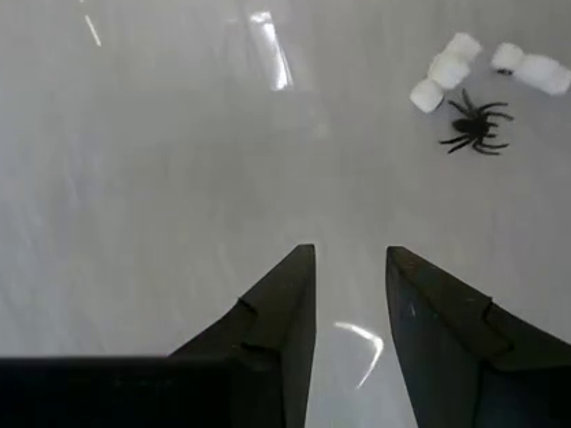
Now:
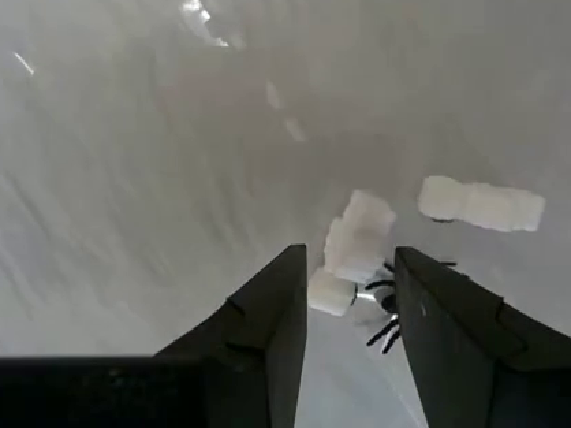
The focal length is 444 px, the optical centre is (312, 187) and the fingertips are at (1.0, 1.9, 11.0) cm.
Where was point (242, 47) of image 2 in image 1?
out of view
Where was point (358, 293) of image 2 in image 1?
[444, 100]
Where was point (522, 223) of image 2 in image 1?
[558, 84]
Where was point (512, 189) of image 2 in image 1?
[555, 62]
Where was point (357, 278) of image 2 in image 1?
[448, 81]
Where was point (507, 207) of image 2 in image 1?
[550, 69]
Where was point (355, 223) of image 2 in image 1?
[455, 46]
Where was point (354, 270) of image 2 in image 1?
[448, 74]
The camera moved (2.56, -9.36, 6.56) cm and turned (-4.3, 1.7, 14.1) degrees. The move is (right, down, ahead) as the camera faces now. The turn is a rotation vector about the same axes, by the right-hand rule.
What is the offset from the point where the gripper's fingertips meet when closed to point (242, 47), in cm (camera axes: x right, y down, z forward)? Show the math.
In image 1: out of view, so can't triangulate
Estimated depth: about 11.2 cm
Right of the camera = (x - centre x) * depth / focal length = (242 - 312) * 11.2 / 444 = -1.8 cm
Down from the camera = (y - centre y) * depth / focal length = (47 - 187) * 11.2 / 444 = -3.5 cm
Offset = (right, down, depth) - fingertips = (-1.8, -3.5, 11.2) - (1.0, 1.9, 11.0) = (-2.8, -5.4, 0.2) cm
Would the fingertips close on that exact spot? no
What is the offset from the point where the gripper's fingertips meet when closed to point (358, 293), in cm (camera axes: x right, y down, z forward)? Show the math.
In image 1: (444, 100)
Lens distortion: small
Without the rotation = (444, 100) rotated by (4.3, -1.7, -14.1) degrees = (403, 37)
Disparity in y = 37 - 293 = -256 px
Pixels from centre = 37 - 187 = -150 px
Depth = (focal length * move down - pixels from centre * move ahead) / disparity = (444 * (-9.36) - (-150) * 6.56) / (-256) = (-4155.84 - (-984)) / (-256) = -3171.84 / (-256) = 12.4 cm
Right of the camera = (x - centre x) * depth / focal length = (358 - 312) * 12.4 / 444 = 1.3 cm
Down from the camera = (y - centre y) * depth / focal length = (293 - 187) * 12.4 / 444 = 3.0 cm
Offset = (right, down, depth) - fingertips = (1.3, 3.0, 12.4) - (1.0, 1.9, 11.0) = (0.3, 1.1, 1.4) cm
Would the fingertips close on that exact spot? maybe
